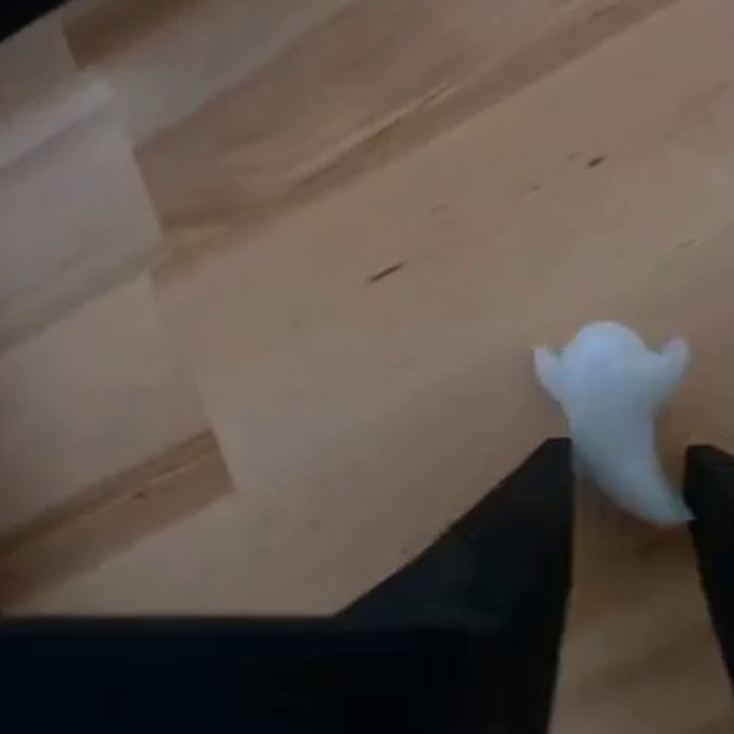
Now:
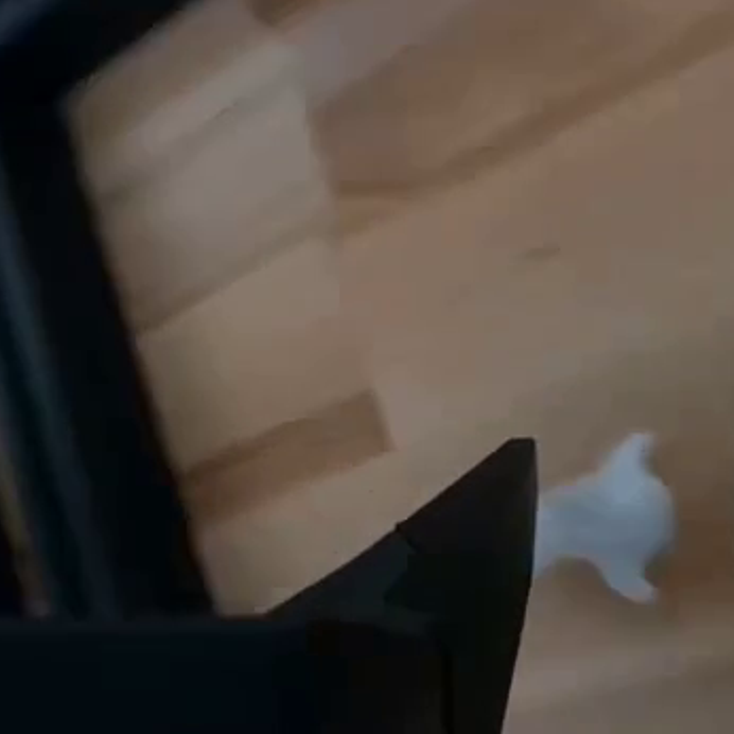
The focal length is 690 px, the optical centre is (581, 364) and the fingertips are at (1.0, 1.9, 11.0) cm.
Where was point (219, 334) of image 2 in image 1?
[29, 383]
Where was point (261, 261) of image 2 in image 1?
[79, 303]
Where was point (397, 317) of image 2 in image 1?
[237, 346]
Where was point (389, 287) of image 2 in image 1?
[226, 318]
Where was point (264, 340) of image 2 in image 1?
[83, 386]
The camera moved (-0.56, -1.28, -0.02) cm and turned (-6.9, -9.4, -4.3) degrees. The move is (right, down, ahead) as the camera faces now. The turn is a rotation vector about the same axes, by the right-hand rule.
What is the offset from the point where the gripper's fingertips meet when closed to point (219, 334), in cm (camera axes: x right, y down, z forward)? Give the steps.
In image 1: (29, 383)
Lens distortion: small
Without the rotation = (29, 383) rotated by (6.9, 9.4, 4.3) degrees = (194, 269)
Parallax in y = 269 - 334 = -65 px
Pixels from centre = 269 - 364 = -95 px
Depth = (focal length * move down - pixels from centre * move ahead) / parallax = (690 * (-1.28) - (-95) * (-0.02)) / (-65) = (-883.2 - 1.9) / (-65) = -885.1 / (-65) = 13.6 cm
Right of the camera = (x - centre x) * depth / focal length = (219 - 581) * 13.6 / 690 = -7.1 cm
Down from the camera = (y - centre y) * depth / focal length = (334 - 364) * 13.6 / 690 = -0.6 cm
From the fingertips = (right, down, depth) - fingertips = (-7.1, -0.6, 13.6) - (1.0, 1.9, 11.0) = (-8.1, -2.5, 2.6) cm
Between the fingers? no
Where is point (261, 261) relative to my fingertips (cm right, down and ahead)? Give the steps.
In image 1: (79, 303)
Lens distortion: small
Without the rotation = (79, 303) rotated by (6.9, 9.4, 4.3) degrees = (235, 197)
Parallax in y = 197 - 261 = -64 px
Pixels from centre = 197 - 364 = -167 px
Depth = (focal length * move down - pixels from centre * move ahead) / parallax = (690 * (-1.28) - (-167) * (-0.02)) / (-64) = (-883.2 - 3.34) / (-64) = -886.54 / (-64) = 13.9 cm
Right of the camera = (x - centre x) * depth / focal length = (261 - 581) * 13.9 / 690 = -6.4 cm
Down from the camera = (y - centre y) * depth / focal length = (261 - 364) * 13.9 / 690 = -2.1 cm
From the fingertips = (right, down, depth) - fingertips = (-6.4, -2.1, 13.9) - (1.0, 1.9, 11.0) = (-7.4, -4.0, 2.9) cm
Between the fingers? no
